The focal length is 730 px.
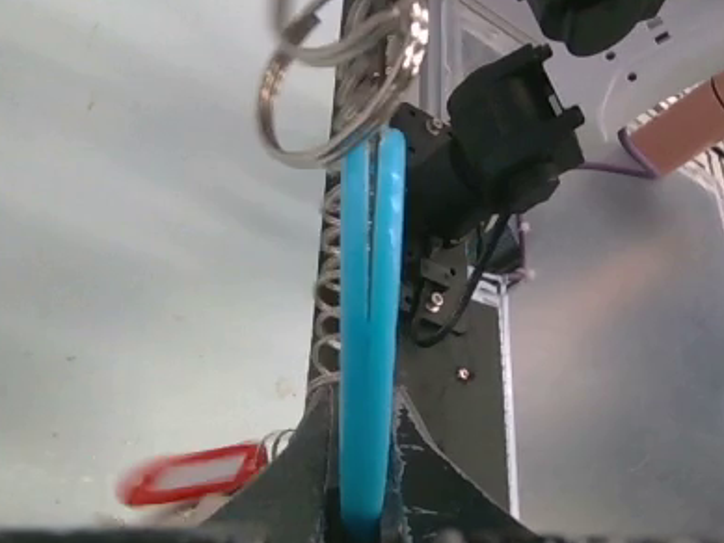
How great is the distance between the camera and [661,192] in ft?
2.698

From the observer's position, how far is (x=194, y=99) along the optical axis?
19.33 inches

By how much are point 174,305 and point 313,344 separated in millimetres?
90

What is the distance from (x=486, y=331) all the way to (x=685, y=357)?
26.9 centimetres

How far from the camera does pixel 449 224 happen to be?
52.6 cm

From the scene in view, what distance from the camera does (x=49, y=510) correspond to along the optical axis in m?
0.322

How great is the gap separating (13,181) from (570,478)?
0.412 metres

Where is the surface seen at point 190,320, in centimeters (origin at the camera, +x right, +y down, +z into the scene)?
(-9.6, 2.8, 40.9)

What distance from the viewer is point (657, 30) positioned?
0.426 metres

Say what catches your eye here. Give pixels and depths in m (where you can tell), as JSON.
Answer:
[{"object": "edge-on blue strap", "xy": [367, 331], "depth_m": 0.091}, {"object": "keyring", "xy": [335, 51]}, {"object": "blurred red tag", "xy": [198, 475], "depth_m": 0.366}]

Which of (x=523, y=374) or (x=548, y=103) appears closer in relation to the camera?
(x=548, y=103)

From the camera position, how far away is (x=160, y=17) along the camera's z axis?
1.669ft

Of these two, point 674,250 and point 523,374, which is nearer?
point 523,374

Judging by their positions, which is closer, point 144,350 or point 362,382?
point 362,382

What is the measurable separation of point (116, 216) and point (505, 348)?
0.959 feet

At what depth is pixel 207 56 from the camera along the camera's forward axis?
1.696 feet

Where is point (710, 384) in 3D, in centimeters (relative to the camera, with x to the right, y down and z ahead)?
(33.8, 10.9, 69.4)

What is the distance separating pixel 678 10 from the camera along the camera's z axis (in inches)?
16.57
